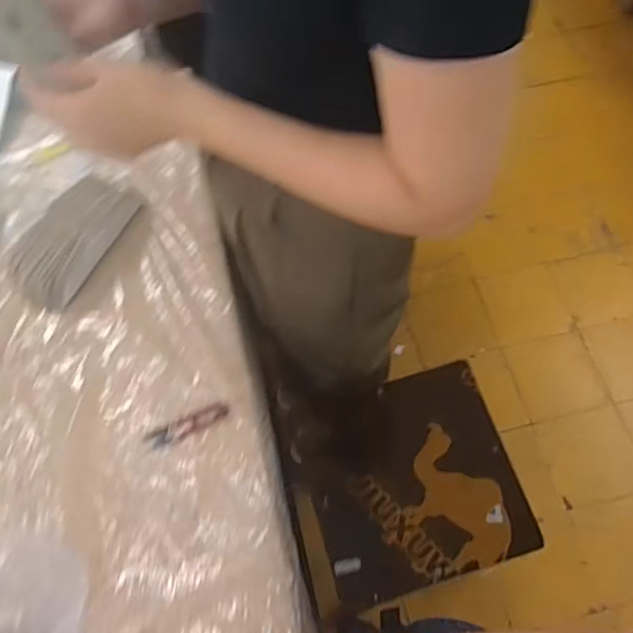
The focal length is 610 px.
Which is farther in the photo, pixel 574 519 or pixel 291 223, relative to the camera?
pixel 574 519

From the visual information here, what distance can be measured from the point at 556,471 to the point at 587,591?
0.243 meters

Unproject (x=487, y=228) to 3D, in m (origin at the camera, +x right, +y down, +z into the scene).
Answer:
(0.450, -0.231, 1.605)

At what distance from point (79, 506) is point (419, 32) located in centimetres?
58.3

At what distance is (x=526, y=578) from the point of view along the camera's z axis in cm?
127.9

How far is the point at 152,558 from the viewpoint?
64.8 centimetres

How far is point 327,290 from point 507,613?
0.959m

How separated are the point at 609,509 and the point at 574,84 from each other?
1.326 m

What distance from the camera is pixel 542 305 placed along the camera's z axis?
154.7cm

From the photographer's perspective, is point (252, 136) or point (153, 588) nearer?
point (252, 136)

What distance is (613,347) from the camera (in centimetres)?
141.0

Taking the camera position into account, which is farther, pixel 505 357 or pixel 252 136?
pixel 505 357

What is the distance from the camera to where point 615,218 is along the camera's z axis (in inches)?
62.61

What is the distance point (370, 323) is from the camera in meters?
0.774

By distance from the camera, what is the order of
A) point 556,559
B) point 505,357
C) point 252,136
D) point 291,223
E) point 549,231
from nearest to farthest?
point 252,136 → point 291,223 → point 556,559 → point 505,357 → point 549,231

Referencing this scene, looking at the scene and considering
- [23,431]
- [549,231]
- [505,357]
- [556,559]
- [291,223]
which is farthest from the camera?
[549,231]

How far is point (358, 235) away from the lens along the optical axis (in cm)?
61.2

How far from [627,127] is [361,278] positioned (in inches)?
59.77

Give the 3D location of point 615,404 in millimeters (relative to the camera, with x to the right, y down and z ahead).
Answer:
(675, 198, 1383)

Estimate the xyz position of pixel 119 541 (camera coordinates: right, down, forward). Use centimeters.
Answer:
(-21.0, 24.0, 65.7)

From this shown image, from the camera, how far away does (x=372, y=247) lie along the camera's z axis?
627 mm

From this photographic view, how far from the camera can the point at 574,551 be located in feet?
4.237

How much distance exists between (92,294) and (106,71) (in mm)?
389
